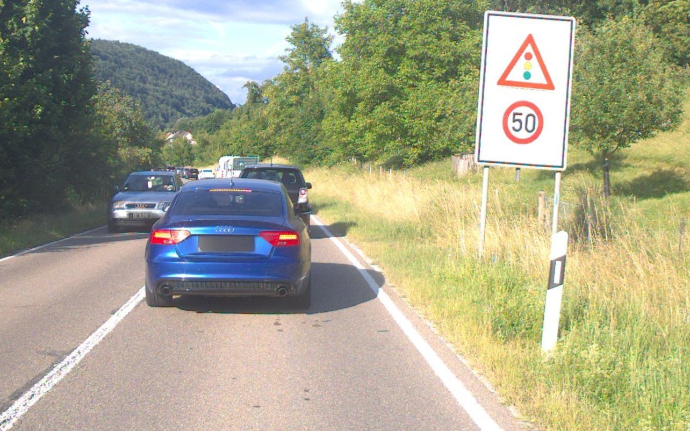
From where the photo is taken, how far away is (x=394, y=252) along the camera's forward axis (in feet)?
51.1

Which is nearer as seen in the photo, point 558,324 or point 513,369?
point 513,369

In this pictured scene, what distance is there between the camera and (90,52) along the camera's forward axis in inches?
845

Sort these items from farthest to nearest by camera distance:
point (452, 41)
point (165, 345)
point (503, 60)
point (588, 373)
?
point (452, 41) → point (503, 60) → point (165, 345) → point (588, 373)

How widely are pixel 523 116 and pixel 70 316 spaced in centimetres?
650

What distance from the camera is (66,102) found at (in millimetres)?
20761

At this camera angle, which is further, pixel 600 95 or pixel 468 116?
pixel 468 116

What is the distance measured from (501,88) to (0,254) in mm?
8776

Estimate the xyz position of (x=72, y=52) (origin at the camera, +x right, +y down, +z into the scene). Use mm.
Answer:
(-6850, -3913, 21394)

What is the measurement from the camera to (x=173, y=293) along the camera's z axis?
28.9ft

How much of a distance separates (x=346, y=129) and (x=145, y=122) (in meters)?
11.9

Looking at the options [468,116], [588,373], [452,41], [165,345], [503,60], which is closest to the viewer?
[588,373]

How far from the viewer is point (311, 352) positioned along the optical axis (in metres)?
7.54

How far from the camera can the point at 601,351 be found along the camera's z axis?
261 inches

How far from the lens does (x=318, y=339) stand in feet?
26.1

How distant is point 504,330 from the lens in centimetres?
828

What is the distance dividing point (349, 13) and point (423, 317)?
4292 centimetres

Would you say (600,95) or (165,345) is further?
(600,95)

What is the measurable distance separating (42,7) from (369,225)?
9572mm

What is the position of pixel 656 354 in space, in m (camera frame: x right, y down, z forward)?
(2.38, 1.01, 6.84)

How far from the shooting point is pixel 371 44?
4824cm

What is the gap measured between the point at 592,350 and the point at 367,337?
2.18 metres

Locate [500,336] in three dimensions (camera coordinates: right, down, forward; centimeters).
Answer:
(138, 102, 788)
